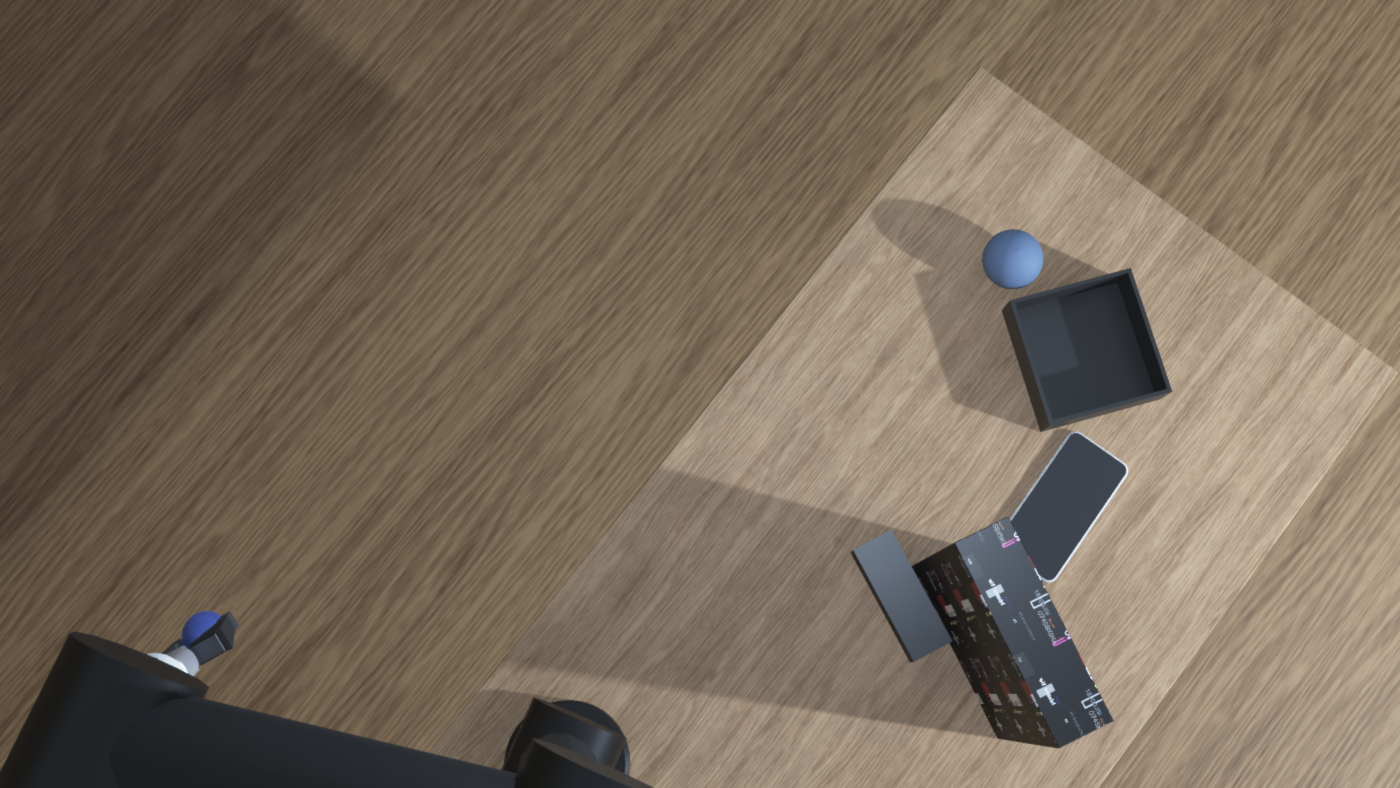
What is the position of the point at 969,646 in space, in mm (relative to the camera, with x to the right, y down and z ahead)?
(274, 257, 1591)

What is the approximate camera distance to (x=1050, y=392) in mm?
1744

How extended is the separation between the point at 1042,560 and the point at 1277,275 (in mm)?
1276

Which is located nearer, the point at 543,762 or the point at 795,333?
the point at 543,762

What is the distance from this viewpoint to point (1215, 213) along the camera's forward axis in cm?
275.8

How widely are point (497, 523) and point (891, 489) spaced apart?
1081 mm

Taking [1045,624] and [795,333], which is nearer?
[1045,624]

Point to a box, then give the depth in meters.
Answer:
(1011, 639), 1.416 meters

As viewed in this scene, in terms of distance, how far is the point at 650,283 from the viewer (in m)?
2.73

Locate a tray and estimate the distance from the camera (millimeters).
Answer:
(1086, 349), 1754 millimeters

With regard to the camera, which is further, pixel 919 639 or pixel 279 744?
pixel 919 639

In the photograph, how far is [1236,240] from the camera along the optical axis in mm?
2749

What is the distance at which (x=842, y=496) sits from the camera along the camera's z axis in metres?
1.72

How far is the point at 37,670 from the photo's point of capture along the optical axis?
2.60 m

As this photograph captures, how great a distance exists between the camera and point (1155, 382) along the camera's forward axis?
5.684ft

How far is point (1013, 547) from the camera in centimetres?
143.1

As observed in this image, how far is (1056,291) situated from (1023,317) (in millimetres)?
55

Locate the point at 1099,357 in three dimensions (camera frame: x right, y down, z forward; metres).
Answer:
(0.448, -0.041, 1.752)

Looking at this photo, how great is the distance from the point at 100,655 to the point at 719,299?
178.4 cm
